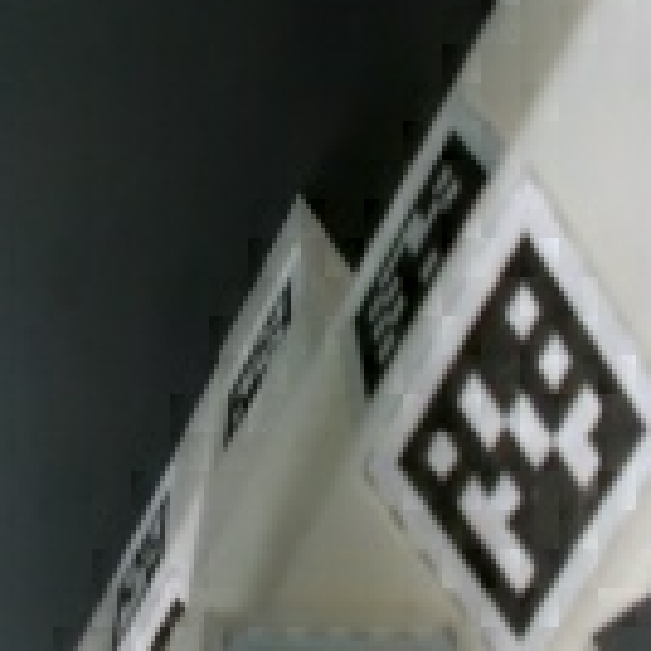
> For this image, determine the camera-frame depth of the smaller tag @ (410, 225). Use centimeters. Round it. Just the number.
12
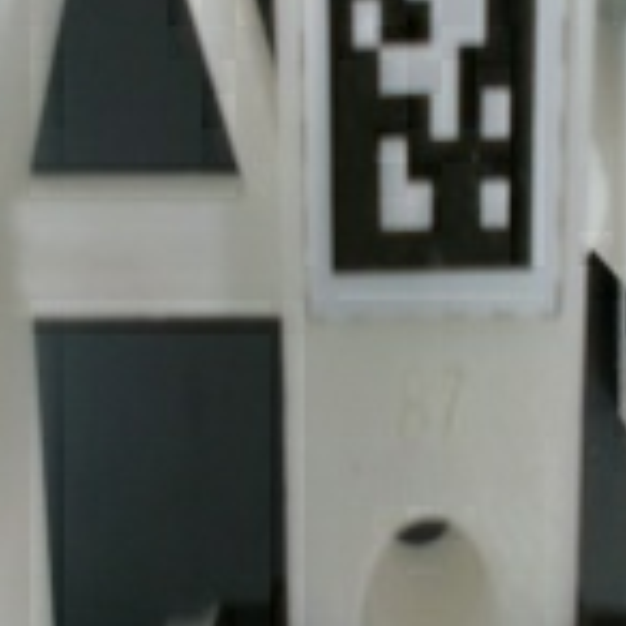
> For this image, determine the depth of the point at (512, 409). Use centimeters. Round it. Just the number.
7
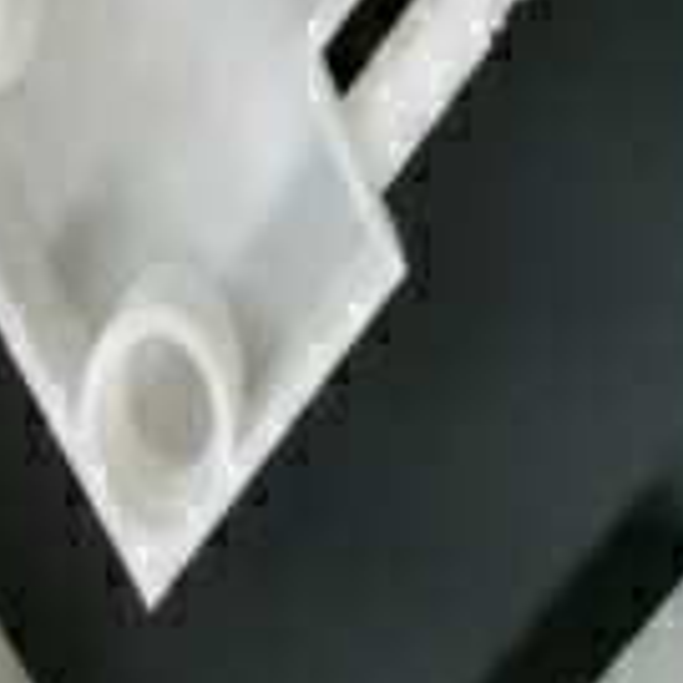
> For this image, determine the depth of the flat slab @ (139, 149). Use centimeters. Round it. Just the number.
19
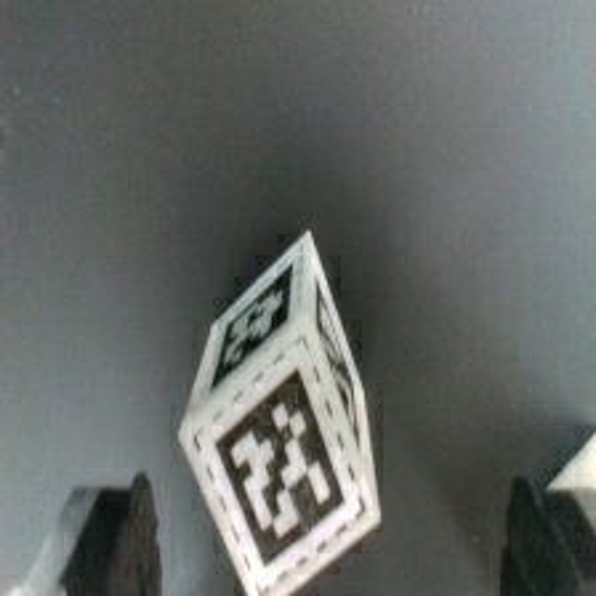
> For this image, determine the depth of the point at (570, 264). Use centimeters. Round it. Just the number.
11
